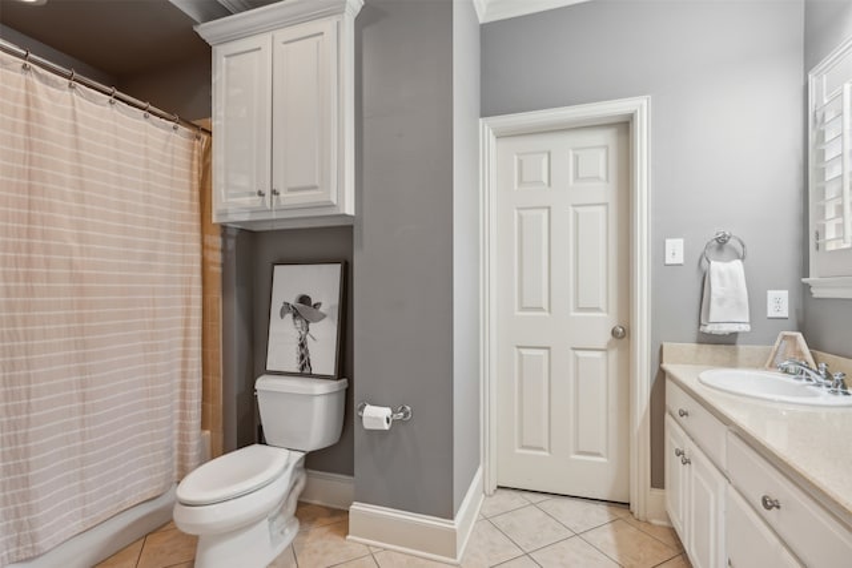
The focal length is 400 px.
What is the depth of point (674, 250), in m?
1.84
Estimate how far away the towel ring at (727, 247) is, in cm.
177.9
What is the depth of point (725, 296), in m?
1.70
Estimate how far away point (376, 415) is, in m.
1.65
